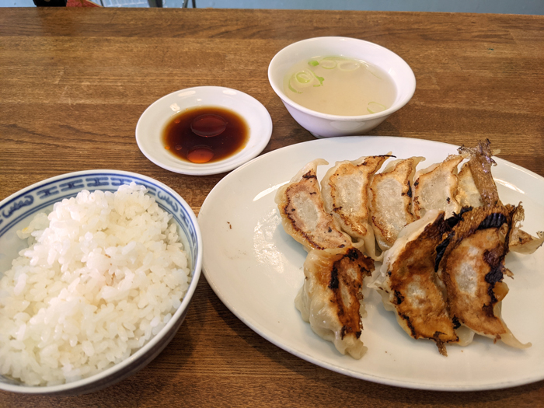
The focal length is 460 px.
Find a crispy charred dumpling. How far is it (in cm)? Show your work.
Pixel: (478, 270)
Edges: (476, 208), (481, 334)
Size in pixels = √((481 − 476)² + (334 − 208)²) = 126 px
Actual size ≈ 7.1 cm
Depth = focal length × actual size ÷ size in pixels = 460 × 7.1 ÷ 126 = 25.9 cm
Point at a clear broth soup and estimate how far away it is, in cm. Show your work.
Pixel: (340, 86)
Edges: (284, 80), (395, 92)
Size in pixels = √((395 − 284)² + (92 − 80)²) = 112 px
Actual size ≈ 9.2 cm
Depth = focal length × actual size ÷ size in pixels = 460 × 9.2 ÷ 112 = 37.8 cm
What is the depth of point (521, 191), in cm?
32.3
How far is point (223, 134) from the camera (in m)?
0.375
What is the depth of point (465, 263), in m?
0.261
